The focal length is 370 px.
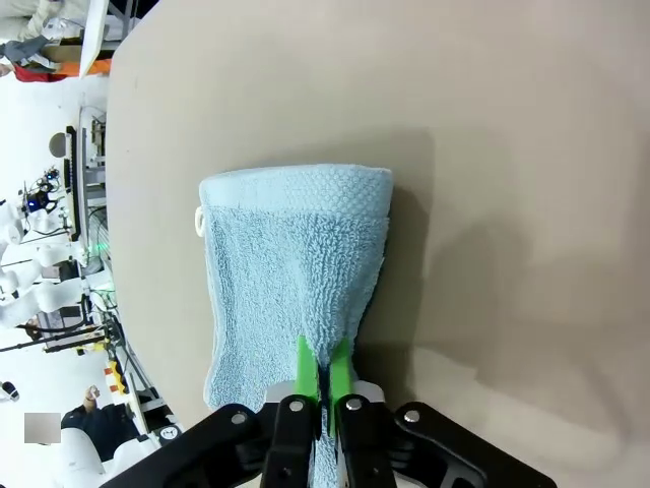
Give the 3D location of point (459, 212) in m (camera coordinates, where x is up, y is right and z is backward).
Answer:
(0.014, 0.049, -0.130)

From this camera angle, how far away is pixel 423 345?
0.15 meters

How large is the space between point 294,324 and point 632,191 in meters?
0.15

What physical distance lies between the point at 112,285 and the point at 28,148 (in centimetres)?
268.8

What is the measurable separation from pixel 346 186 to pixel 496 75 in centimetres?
6.9

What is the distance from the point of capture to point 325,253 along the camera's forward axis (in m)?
0.14

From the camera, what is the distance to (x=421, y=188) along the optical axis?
141 mm

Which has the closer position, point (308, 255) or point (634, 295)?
point (634, 295)

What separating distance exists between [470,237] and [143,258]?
1.514ft

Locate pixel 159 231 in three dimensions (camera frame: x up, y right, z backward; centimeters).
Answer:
(2.3, -19.2, -39.4)

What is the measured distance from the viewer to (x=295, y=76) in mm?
185

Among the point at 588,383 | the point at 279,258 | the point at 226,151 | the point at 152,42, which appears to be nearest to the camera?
the point at 588,383

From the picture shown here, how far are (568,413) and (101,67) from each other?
4.21 meters

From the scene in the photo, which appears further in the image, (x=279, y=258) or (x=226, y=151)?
(x=226, y=151)

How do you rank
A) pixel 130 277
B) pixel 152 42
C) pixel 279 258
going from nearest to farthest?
pixel 279 258 → pixel 152 42 → pixel 130 277

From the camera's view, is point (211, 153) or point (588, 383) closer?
point (588, 383)

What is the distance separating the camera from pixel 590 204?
94mm

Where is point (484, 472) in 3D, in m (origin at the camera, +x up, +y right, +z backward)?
(-0.054, 0.039, -0.073)

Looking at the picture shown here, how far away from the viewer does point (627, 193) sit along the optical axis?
0.08 meters

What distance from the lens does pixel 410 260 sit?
0.492ft

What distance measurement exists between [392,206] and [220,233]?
0.354 ft

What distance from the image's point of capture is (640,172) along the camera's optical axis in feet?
0.26

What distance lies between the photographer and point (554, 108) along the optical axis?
0.10 m
